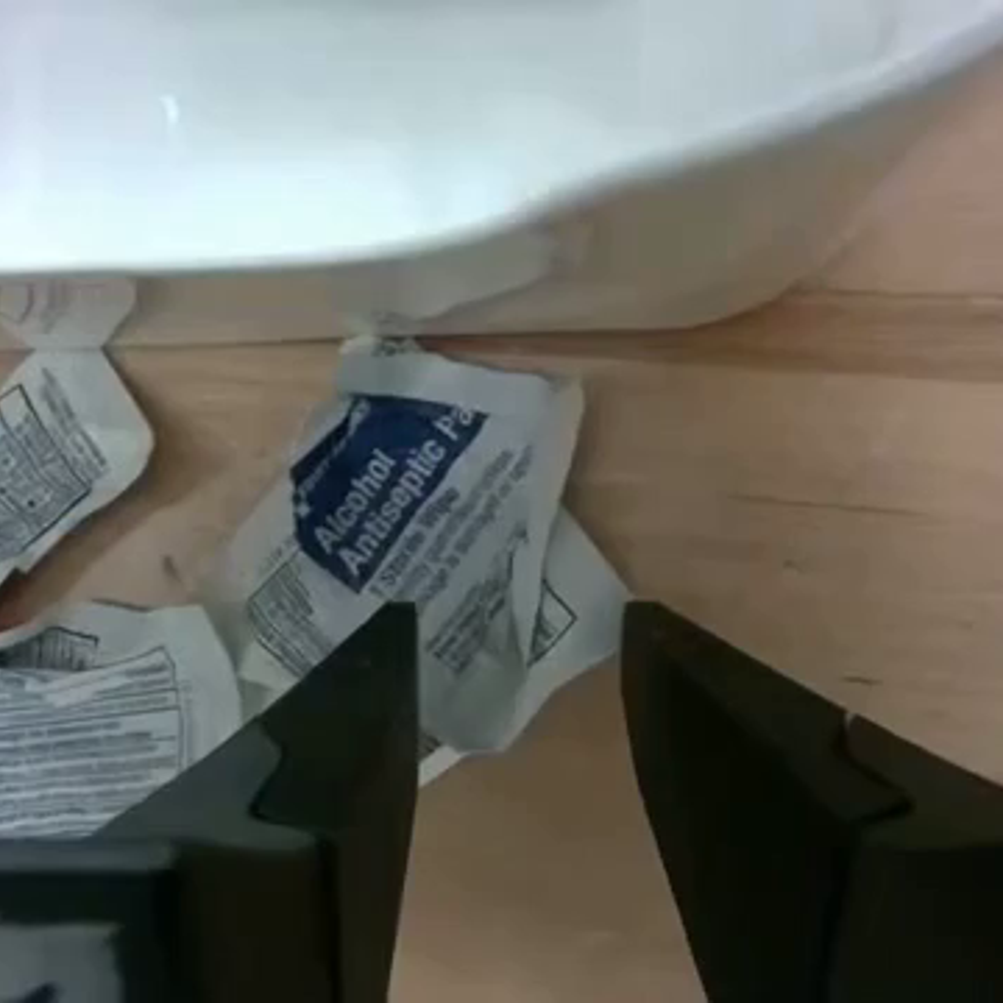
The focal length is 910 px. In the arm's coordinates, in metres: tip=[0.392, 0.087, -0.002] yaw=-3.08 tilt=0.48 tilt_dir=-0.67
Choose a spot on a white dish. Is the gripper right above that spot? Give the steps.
White dish: at (268, 171)
Going straight down, the gripper lands at: (547, 644)
Offset right in the image ≈ -0.039 m
Offset up in the image ≈ 0.063 m
Image right, in the arm's axes = (cos(yaw), sin(yaw)) = (cos(-3.08), sin(-3.08)) = (-0.998, -0.062)
Image up, in the arm's axes = (-sin(yaw), cos(yaw)) = (0.062, -0.998)
Move = offset right × image right + offset up × image up = -0.039 × (-0.998, -0.062) + 0.063 × (0.062, -0.998) = (0.043, -0.060) m
Goal = tip + move = (0.392, 0.087) + (0.043, -0.060) = (0.435, 0.027) m
Length of the move = √(0.043² + (-0.060)²) = 0.074 m
Lined up (within 0.02 m)? 0.074 ≥ 0.02, so no
